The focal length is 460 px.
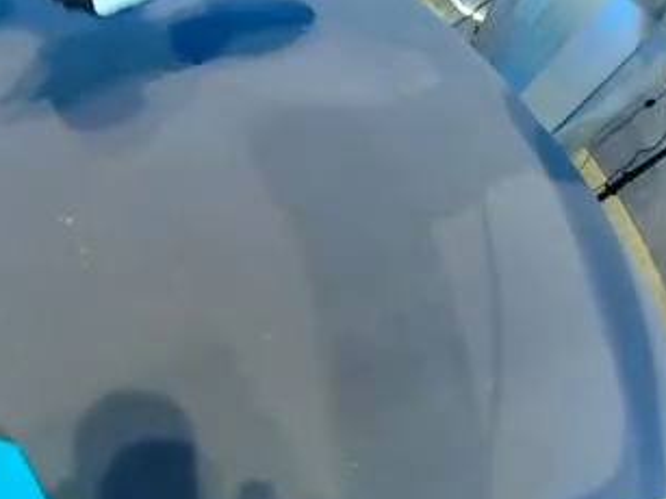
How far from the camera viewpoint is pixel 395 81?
464 mm

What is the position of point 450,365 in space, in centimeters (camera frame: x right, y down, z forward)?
(8.9, 8.2, 32.8)

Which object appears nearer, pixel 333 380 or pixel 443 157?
pixel 333 380

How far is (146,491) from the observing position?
21.7 cm

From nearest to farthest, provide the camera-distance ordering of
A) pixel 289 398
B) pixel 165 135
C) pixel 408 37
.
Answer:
pixel 289 398
pixel 165 135
pixel 408 37

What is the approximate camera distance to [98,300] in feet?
0.850

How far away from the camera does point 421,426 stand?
29.8cm

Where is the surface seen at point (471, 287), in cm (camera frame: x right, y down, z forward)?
(11.6, 2.7, 36.9)

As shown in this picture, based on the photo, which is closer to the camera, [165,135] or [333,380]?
[333,380]

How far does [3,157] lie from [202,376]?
23.1cm

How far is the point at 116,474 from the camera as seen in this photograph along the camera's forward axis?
0.215 meters

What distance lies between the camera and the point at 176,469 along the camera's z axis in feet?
0.753

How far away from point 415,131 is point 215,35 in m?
0.212

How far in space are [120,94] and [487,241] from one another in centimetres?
33.7

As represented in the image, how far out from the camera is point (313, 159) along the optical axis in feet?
1.215

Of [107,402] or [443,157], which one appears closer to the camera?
[107,402]

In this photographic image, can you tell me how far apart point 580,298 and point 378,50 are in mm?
331

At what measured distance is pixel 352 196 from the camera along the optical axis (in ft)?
1.200

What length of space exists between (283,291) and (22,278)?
0.175 m

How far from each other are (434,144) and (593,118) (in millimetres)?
601

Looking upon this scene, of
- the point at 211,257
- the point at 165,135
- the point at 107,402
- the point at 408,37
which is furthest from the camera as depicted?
the point at 408,37

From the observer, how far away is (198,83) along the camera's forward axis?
1.225 feet

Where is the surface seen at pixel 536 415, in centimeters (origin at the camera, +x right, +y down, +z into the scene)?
(17.6, 12.5, 34.0)
